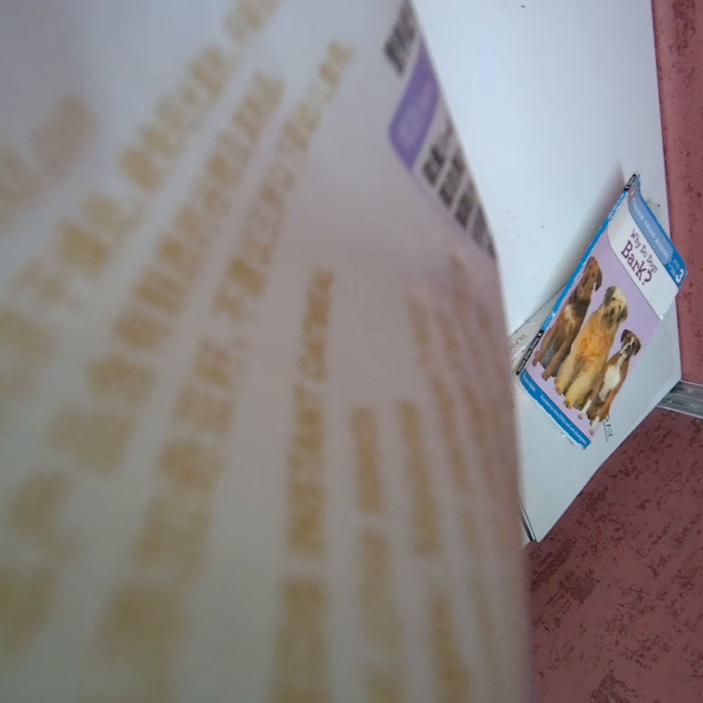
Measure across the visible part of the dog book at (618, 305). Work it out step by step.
True span ≈ 23.0 cm
Endpoints: (552, 418), (664, 230)
Span in pixels = √((664 − 552)² + (418 − 230)²) = 219 px
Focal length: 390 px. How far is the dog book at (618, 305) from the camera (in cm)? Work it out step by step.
Distance = focal length × true span / span in pixels = 390 × 23.0 / 219 = 41.0 cm
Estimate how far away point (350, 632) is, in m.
0.067
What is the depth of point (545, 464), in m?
0.438
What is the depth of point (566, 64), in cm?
37.0
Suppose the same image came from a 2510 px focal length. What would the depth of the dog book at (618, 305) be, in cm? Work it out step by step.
Distance = focal length × true span / span in pixels = 2510 × 23.0 / 219 = 263.6 cm
